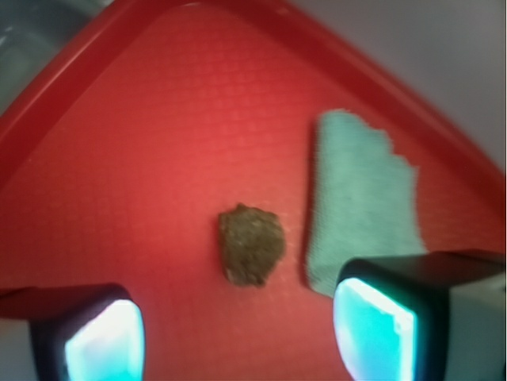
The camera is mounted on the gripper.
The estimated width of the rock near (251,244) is 3 centimetres.
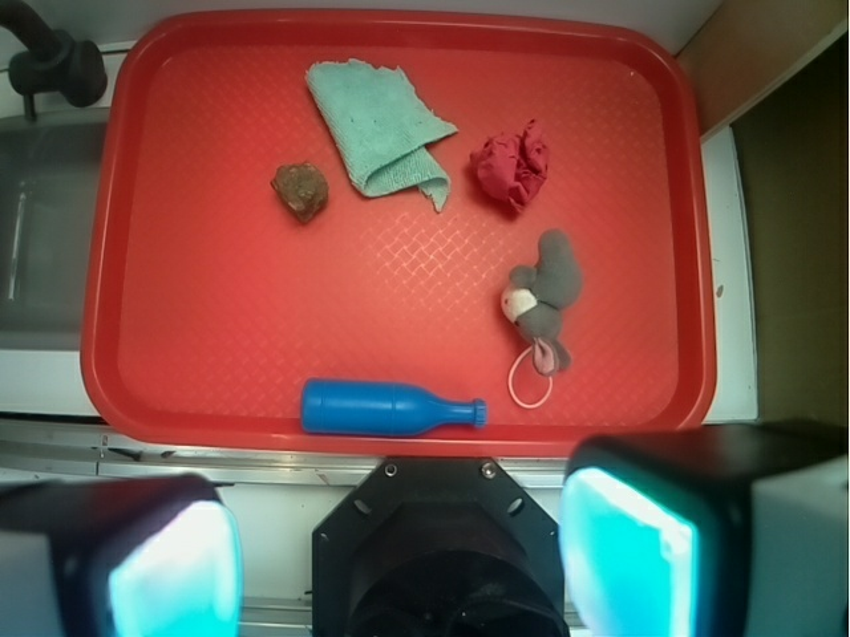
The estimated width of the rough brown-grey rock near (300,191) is 3 centimetres.
